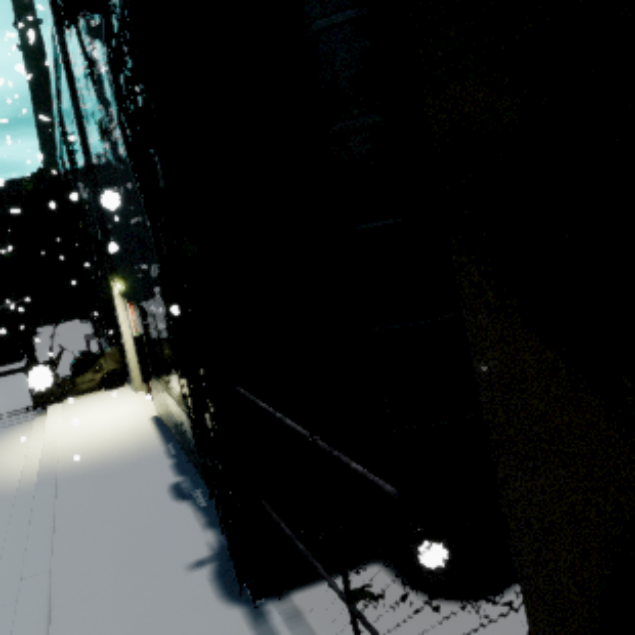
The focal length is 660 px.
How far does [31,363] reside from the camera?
1667 cm

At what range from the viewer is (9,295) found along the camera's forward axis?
4486 cm

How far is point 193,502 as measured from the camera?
864 centimetres

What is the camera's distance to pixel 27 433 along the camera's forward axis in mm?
15338

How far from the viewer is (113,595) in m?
6.62

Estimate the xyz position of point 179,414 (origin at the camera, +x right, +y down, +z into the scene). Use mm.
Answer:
(-2235, 1530, 10279)

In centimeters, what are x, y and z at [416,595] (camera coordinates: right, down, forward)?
(75, 223, 564)

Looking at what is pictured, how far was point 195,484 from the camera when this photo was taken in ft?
30.4

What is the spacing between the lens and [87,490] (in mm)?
9818

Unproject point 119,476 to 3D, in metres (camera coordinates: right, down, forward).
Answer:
(-3.16, 2.49, 10.20)

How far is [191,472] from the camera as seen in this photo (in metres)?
9.82

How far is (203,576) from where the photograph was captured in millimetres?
6713
